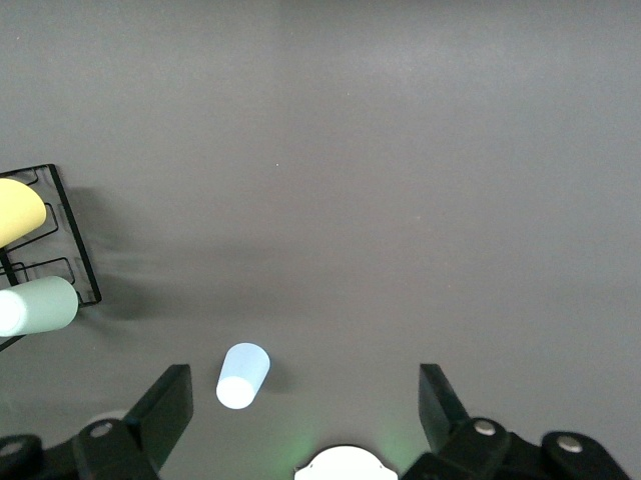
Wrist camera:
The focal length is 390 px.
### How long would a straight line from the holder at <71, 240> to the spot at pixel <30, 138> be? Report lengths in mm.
159 millimeters.

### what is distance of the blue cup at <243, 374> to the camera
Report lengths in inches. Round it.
23 inches.

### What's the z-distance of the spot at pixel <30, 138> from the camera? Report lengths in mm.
562 millimeters.

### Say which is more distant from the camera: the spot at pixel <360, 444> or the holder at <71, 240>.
The spot at pixel <360, 444>.

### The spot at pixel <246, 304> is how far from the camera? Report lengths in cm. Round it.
63 centimeters.

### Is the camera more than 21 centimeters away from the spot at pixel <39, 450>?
No.

